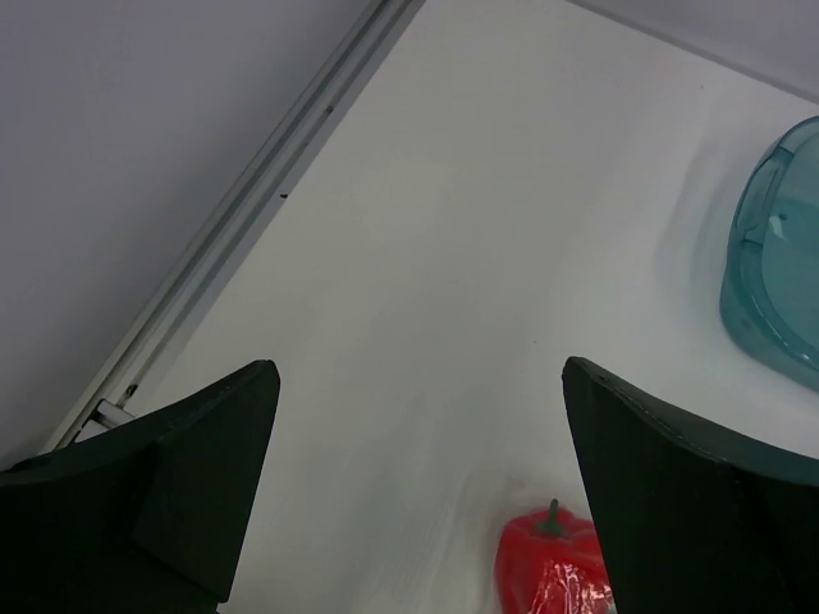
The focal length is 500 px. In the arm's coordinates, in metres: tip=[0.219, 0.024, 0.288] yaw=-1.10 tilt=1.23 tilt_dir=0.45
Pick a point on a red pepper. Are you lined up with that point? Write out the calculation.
Red pepper: pixel (550, 569)
Spot straight below the gripper: (399, 451)
Error right in the image ≈ 0.095 m
Error up in the image ≈ -0.078 m
Image right, in the arm's axes = (cos(yaw), sin(yaw)) = (cos(-1.10), sin(-1.10)) = (0.454, -0.891)
Image up, in the arm's axes = (-sin(yaw), cos(yaw)) = (0.891, 0.454)
Move = error right × image right + error up × image up = 0.095 × (0.454, -0.891) + (-0.078) × (0.891, 0.454) = (-0.026, -0.120) m
New position = tip + move = (0.219, 0.024) + (-0.026, -0.120) = (0.193, -0.096) m
Length of the move = √((-0.026)² + (-0.120)²) = 0.123 m
Lined up (within 0.02 m)? 0.123 ≥ 0.02, so no
